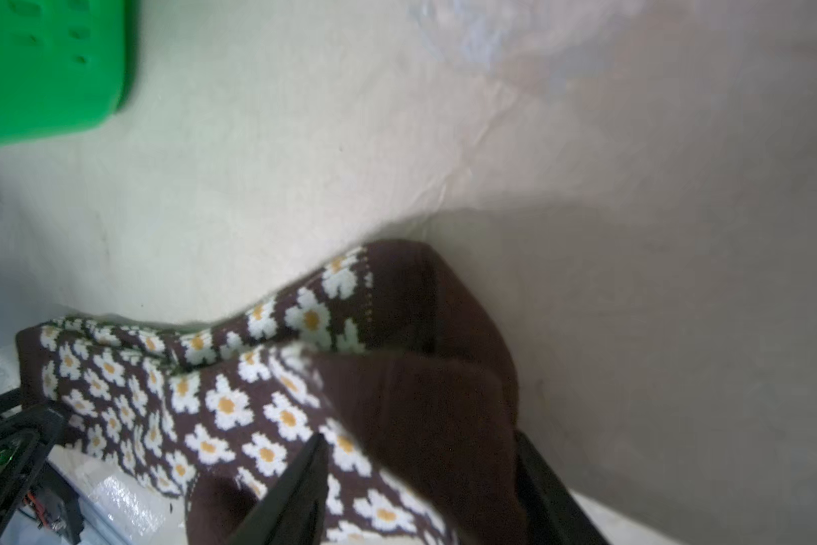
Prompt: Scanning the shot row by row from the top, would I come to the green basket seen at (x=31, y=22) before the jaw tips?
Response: yes

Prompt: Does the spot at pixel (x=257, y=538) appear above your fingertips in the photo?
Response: no

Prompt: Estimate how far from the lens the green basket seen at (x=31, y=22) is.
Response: 91 mm

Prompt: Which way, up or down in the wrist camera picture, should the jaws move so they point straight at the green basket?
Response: up

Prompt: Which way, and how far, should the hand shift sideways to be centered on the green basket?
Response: left by 105 mm

